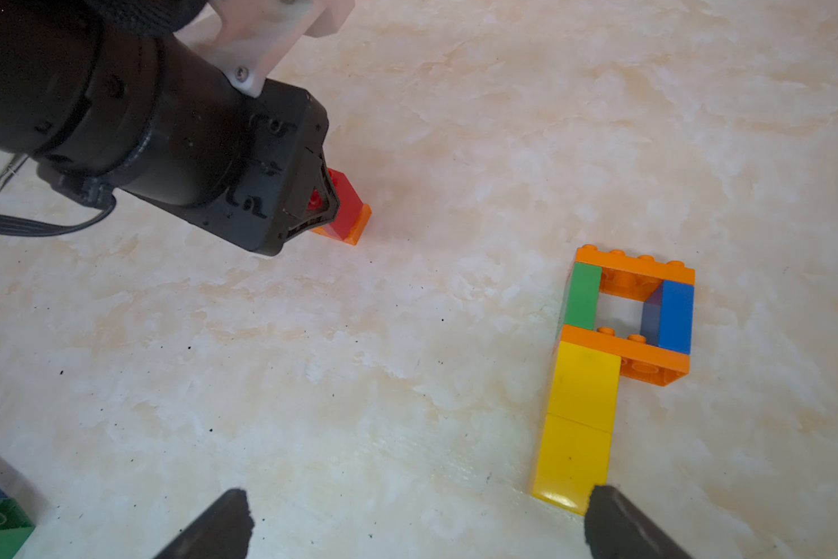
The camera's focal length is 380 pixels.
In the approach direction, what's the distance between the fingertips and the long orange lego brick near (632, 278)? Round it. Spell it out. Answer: Fifteen centimetres.
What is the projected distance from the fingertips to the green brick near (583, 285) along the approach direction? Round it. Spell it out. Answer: Fourteen centimetres.
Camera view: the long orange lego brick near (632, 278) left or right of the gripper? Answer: Right.
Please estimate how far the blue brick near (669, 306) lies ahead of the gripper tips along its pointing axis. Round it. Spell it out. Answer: Twelve centimetres.
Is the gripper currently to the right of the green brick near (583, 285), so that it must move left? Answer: No.
